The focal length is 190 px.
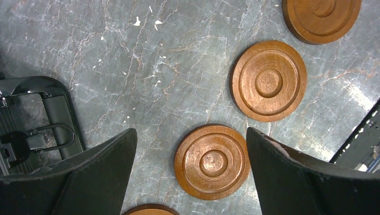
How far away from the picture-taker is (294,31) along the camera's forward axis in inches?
10.19

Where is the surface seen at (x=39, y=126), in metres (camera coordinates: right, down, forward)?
(-0.188, 0.023, 0.235)

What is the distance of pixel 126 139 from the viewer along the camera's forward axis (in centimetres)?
12.5

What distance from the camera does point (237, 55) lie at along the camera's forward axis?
10.19 inches

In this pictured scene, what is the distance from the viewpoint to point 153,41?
0.24 m

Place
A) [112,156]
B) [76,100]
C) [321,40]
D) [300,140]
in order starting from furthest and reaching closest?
[300,140] > [321,40] > [76,100] > [112,156]

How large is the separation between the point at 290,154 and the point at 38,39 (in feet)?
0.92

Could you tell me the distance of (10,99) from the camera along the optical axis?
0.19 meters

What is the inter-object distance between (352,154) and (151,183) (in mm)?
321

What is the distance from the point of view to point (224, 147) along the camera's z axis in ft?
0.87

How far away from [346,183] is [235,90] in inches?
8.21

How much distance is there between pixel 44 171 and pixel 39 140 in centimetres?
18.2

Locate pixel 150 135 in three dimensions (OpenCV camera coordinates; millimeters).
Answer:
(-57, 37, 258)

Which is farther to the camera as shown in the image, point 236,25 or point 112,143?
point 236,25

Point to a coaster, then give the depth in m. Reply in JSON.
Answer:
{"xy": [211, 161], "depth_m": 0.270}

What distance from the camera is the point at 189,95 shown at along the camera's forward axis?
258mm

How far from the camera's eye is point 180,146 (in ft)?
0.84

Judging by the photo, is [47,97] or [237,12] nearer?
[47,97]
